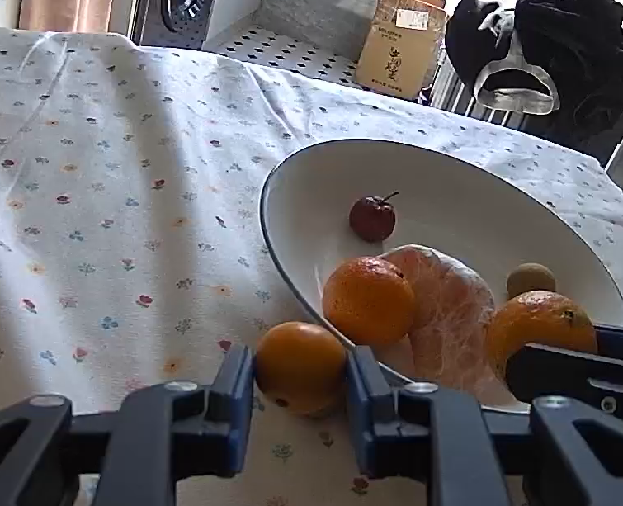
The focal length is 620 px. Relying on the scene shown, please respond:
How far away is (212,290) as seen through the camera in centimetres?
28.0

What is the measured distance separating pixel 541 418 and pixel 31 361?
188 mm

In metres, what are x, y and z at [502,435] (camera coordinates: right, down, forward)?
(0.030, 0.030, 0.092)

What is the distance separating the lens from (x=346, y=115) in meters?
0.496

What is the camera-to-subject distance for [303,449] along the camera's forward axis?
237 mm

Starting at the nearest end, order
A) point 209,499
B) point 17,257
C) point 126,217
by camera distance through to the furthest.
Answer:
point 209,499 → point 17,257 → point 126,217

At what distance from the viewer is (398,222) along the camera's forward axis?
1.210 ft

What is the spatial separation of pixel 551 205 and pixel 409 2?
7.044ft

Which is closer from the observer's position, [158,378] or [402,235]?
[158,378]

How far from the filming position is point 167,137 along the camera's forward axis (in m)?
0.370

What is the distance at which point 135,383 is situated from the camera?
0.238 m

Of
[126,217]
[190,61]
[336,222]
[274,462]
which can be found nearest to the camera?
[274,462]

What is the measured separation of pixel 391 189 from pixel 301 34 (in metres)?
2.675

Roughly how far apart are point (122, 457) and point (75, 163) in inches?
11.48

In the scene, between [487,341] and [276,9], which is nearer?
[487,341]

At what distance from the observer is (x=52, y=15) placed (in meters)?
1.118

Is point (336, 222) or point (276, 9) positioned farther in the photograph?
point (276, 9)

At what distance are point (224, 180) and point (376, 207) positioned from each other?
0.308 ft

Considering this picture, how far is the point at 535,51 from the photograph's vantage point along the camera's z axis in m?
1.185

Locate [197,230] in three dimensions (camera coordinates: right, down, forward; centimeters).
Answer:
(-5.8, -1.1, 30.7)

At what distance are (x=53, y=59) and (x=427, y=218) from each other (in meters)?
0.305

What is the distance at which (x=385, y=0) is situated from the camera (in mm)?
2388

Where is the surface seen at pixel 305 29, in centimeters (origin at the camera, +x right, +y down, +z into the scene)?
(-2.6, -107.7, 283.0)
